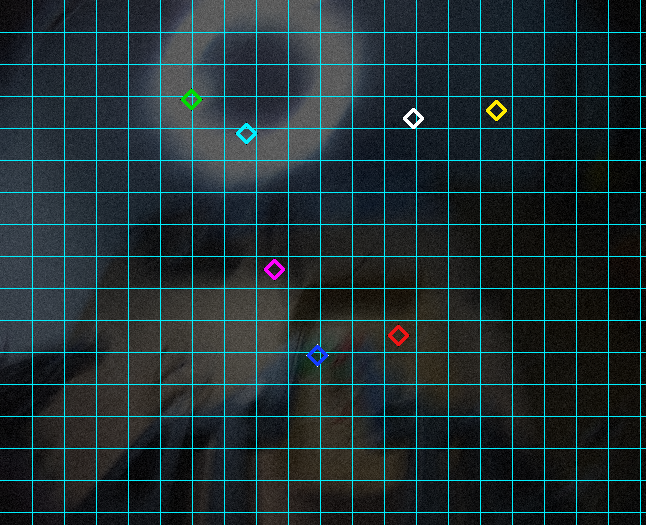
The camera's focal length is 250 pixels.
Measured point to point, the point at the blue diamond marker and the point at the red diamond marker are 9.4 inches apart.
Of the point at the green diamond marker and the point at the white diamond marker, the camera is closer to the point at the green diamond marker.
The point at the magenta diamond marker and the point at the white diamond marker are 56.0 inches apart.
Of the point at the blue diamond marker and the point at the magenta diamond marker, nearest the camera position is the point at the blue diamond marker.
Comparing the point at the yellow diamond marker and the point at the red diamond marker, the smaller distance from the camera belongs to the point at the red diamond marker.
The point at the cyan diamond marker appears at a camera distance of 11.0 inches.
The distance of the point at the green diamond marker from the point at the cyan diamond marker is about 4.1 inches.
